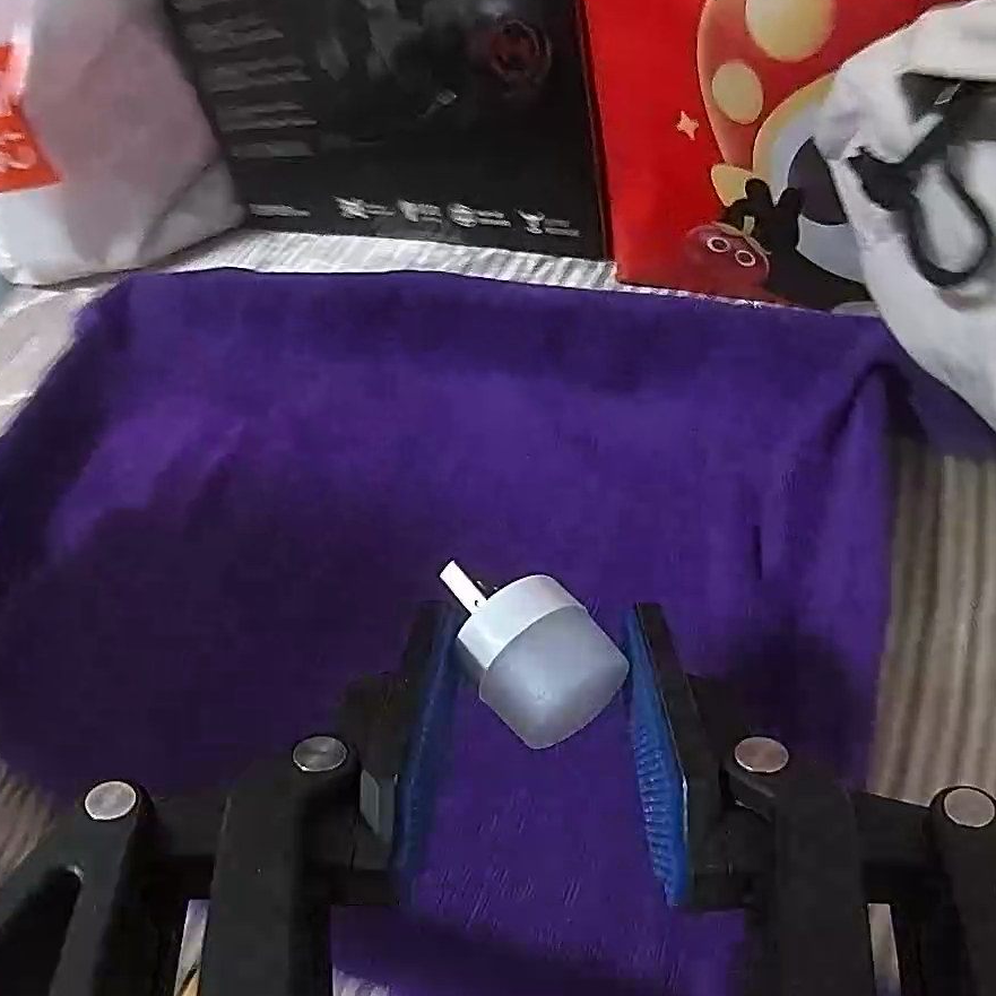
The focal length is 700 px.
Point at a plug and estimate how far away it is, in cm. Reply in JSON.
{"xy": [545, 660], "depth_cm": 10.3}
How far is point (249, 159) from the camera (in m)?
0.32
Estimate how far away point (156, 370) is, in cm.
28.3
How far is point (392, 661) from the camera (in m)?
0.19
